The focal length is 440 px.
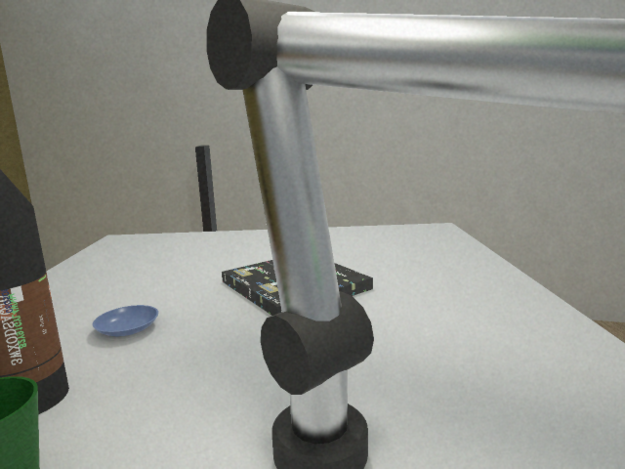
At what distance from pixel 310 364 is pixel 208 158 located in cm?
253.7

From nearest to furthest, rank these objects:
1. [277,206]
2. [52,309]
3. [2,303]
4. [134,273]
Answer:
[277,206]
[2,303]
[52,309]
[134,273]

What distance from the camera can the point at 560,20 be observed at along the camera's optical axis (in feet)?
0.887

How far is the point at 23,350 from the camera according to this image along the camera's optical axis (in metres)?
0.485

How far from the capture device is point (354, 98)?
2.807m

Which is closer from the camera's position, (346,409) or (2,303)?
(346,409)

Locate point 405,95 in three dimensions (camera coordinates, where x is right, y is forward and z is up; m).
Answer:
(0.576, 2.715, 0.859)

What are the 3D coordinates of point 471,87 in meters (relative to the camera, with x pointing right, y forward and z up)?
(0.106, 0.294, 0.098)

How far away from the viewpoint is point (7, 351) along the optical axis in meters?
0.476

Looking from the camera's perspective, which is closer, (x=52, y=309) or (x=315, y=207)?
(x=315, y=207)

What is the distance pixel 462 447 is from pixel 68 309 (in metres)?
0.697

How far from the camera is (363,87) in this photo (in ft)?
1.104

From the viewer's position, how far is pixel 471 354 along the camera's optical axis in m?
0.603

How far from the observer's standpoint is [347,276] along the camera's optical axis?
84.9 cm

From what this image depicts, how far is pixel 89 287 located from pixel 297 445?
67.6cm

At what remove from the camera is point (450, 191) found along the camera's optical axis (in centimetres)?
278.3

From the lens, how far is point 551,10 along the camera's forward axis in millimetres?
2392

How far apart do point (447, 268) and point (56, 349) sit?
732 millimetres

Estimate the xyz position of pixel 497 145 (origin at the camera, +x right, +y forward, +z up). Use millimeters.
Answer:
(1109, 2637, 536)

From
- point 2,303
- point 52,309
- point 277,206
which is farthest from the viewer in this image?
point 52,309

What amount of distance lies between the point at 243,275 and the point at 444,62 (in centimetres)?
65.4

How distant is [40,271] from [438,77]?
466 millimetres

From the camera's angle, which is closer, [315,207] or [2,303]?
[315,207]
